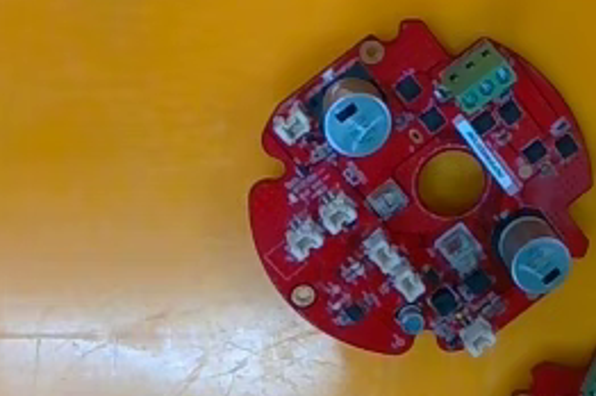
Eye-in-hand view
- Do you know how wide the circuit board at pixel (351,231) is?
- roughly 9.0cm
